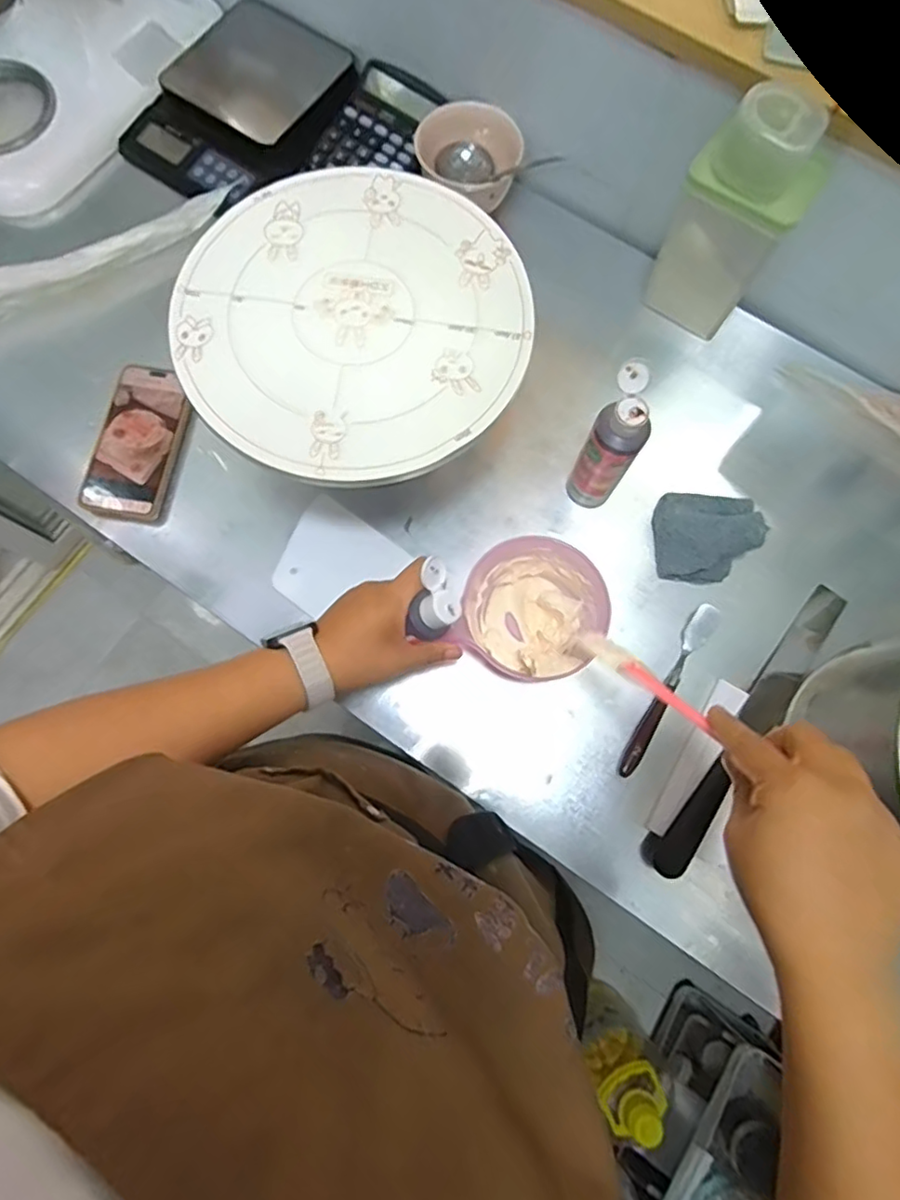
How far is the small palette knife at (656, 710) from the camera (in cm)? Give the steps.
Opposite edges: (712, 605), (617, 774)
Real size across the view ≈ 17.9 cm
Apparent size = √((712 − 617)² + (774 − 605)²) = 194 px
Focal length ≈ 600 px
Distance from the camera = focal length × real size ÷ apparent size = 600 × 17.9 ÷ 194 = 55.4 cm
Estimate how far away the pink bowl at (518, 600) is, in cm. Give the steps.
Opposite edges: (468, 576), (589, 659)
Real size across the view ≈ 13.2 cm
Apparent size = √((589 − 468)² + (659 − 576)²) = 147 px
Distance from the camera = focal length × real size ÷ apparent size = 600 × 13.2 ÷ 147 = 53.9 cm
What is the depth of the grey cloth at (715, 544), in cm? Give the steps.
Opposite edges: (651, 531), (768, 531)
Real size across the view ≈ 11.4 cm
Apparent size = 768 − 651 = 117 px
Distance from the camera = focal length × real size ÷ apparent size = 600 × 11.4 ÷ 117 = 58.5 cm
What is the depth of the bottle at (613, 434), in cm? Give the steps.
Opposite edges: (648, 366), (578, 506)
Real size across the view ≈ 13.9 cm
Apparent size = √((648 − 578)² + (506 − 366)²) = 157 px
Distance from the camera = focal length × real size ÷ apparent size = 600 × 13.9 ÷ 157 = 53.1 cm
